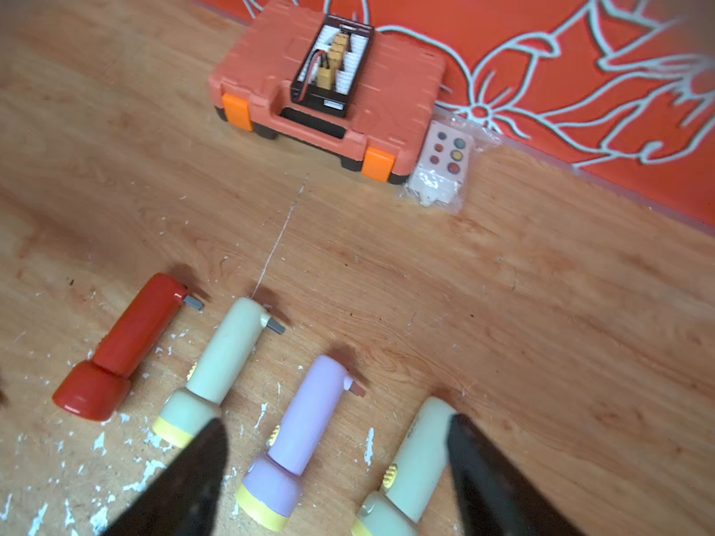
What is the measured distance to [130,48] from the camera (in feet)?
1.385

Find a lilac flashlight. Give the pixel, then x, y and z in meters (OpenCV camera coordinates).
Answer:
[303,430], at (-0.046, 0.126, 0.249)

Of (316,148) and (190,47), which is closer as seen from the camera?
(316,148)

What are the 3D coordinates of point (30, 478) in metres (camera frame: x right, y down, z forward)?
(-0.270, 0.162, 0.232)

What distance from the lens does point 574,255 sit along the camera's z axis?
397mm

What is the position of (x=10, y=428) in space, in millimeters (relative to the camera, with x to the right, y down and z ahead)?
(-301, 130, 241)

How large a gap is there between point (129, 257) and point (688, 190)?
2.349 ft

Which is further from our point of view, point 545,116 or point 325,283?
point 545,116

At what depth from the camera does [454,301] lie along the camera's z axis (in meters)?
0.348

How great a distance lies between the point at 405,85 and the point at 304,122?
0.137 meters

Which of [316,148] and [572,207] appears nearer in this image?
[316,148]

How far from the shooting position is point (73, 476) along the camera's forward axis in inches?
9.36

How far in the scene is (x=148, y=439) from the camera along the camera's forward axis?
0.839 ft

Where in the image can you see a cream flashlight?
(419,454)

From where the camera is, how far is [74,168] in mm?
338

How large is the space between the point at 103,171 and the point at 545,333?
0.547 metres

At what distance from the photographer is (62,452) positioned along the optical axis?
24.2 cm

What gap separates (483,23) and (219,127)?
36.6 cm

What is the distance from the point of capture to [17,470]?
0.763ft
